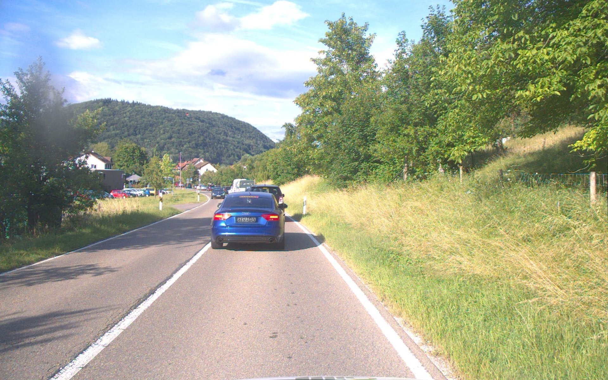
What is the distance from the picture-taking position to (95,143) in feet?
57.5

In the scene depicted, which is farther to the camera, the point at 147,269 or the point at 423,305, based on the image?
the point at 147,269

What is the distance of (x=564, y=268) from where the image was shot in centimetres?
695

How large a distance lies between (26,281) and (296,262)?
4948mm

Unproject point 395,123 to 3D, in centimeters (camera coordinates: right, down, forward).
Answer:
(389, -273, 2311)

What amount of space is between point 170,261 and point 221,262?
3.53 ft

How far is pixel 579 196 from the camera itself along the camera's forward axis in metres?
10.3

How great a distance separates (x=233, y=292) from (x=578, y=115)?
35.0 feet

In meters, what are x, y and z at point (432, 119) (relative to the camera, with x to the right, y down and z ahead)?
(5.77, -2.99, 23.92)

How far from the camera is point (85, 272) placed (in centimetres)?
898

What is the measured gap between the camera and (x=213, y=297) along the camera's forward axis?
23.3ft

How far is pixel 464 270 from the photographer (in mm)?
8048

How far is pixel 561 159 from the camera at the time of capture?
1888cm

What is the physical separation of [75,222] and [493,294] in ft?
49.2

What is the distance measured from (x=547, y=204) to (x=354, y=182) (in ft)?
82.9

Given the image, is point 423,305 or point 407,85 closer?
point 423,305

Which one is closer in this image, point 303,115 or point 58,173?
point 58,173

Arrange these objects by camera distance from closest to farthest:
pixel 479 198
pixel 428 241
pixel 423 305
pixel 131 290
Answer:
pixel 423 305
pixel 131 290
pixel 428 241
pixel 479 198

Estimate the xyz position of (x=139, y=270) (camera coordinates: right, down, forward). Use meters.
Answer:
(-3.10, 1.45, 9.34)

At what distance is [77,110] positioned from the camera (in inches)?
678

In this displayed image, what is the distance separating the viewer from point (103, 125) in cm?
1684

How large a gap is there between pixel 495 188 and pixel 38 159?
1371 cm

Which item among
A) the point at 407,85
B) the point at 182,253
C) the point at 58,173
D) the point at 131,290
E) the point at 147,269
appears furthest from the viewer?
the point at 407,85
